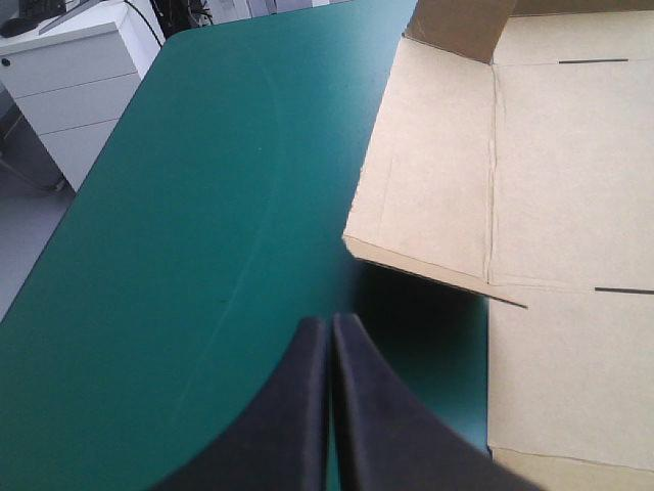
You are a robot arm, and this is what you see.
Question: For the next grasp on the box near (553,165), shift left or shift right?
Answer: right

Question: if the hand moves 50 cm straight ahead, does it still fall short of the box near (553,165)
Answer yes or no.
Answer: No

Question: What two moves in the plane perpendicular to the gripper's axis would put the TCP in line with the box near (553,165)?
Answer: 17.1 cm right and 2.4 cm down

